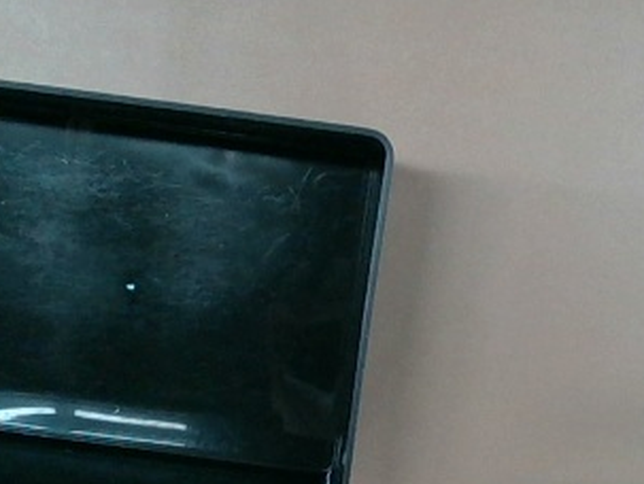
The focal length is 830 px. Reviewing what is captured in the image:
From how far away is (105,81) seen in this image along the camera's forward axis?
56.3cm

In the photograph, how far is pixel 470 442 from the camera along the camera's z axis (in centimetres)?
55.9

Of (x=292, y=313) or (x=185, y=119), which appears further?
(x=292, y=313)

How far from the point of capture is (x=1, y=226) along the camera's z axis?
1.885 ft

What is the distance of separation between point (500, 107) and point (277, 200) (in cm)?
15.9

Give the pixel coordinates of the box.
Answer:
(356, 321)

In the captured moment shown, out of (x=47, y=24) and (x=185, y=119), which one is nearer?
(x=185, y=119)

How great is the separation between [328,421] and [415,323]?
0.300 feet

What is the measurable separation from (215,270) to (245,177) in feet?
0.216

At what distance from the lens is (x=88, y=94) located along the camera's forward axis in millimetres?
479

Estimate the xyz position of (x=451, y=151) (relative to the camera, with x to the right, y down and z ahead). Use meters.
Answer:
(0.086, -0.059, 0.548)

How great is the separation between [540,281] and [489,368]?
69mm

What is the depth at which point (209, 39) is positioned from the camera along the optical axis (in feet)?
1.822

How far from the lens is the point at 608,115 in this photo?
0.539 metres

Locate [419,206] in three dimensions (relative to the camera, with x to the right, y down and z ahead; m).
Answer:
(0.066, -0.023, 0.552)

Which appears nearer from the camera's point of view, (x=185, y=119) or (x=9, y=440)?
(x=185, y=119)

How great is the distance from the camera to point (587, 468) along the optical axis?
554mm

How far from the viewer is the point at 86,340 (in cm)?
57.5
